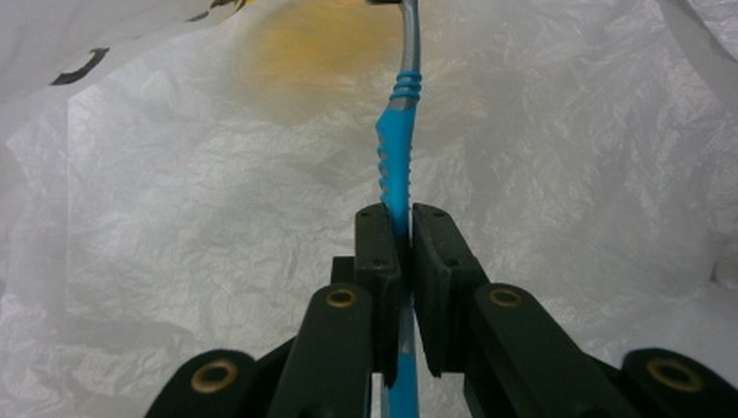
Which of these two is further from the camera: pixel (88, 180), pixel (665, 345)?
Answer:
Pixel (88, 180)
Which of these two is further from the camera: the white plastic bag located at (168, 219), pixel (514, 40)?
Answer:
Pixel (514, 40)
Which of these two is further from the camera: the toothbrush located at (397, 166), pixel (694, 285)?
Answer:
Pixel (694, 285)
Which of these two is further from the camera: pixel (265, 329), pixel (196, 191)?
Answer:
Pixel (196, 191)
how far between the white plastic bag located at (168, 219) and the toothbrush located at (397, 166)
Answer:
About 0.131 m
